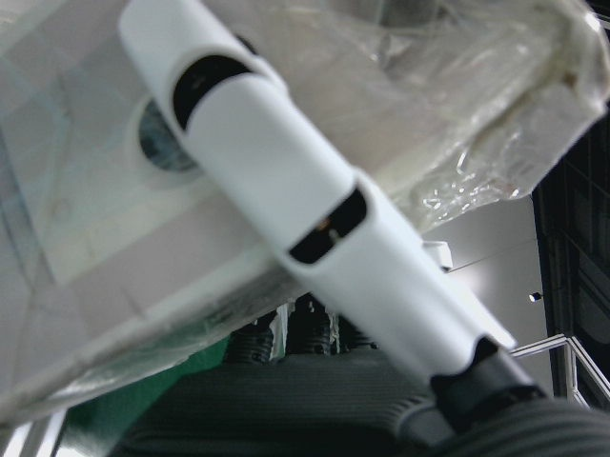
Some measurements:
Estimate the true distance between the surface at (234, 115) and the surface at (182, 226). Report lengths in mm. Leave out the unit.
42
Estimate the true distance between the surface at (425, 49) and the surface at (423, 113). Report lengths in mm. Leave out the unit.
17
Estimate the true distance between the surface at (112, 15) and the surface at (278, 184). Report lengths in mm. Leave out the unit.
93
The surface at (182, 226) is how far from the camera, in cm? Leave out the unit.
11.0
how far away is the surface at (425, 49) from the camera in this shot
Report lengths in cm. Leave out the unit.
10.1
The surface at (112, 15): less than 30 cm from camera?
Yes.
